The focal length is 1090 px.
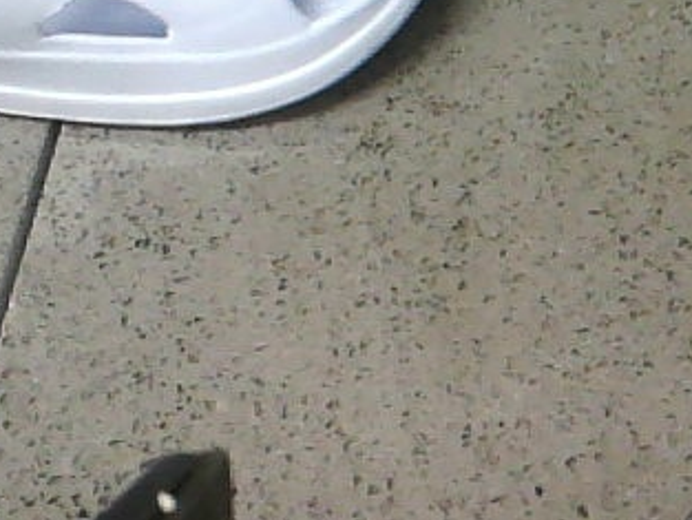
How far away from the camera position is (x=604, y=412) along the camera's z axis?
9.57 inches

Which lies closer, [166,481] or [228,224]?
[166,481]

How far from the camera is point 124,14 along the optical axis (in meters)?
0.28

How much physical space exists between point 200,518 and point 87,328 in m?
0.17

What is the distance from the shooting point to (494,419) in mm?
245

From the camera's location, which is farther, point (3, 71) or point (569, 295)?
point (3, 71)

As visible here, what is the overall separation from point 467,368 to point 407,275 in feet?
0.10

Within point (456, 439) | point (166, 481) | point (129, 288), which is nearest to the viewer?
point (166, 481)

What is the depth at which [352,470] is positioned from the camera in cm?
24.2

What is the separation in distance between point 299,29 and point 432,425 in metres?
0.11

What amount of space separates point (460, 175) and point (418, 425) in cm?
7.1

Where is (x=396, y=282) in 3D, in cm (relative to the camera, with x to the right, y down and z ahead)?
(1.2, 0.5, 26.6)

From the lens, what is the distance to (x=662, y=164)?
0.913 feet

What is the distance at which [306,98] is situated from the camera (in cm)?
30.1

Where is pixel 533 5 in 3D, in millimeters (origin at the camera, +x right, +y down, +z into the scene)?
(55, -74, 313)

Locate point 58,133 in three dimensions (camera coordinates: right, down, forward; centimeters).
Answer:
(-7.6, -3.4, 30.1)

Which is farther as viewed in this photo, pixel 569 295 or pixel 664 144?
pixel 664 144

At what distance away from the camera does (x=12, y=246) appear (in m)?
0.28

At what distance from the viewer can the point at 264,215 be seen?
281 mm

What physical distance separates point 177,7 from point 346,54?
0.143 feet

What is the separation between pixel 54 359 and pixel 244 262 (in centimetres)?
4.9

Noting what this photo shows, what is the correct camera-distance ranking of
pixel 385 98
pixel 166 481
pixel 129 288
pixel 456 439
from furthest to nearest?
pixel 385 98
pixel 129 288
pixel 456 439
pixel 166 481

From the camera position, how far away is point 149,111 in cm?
29.1
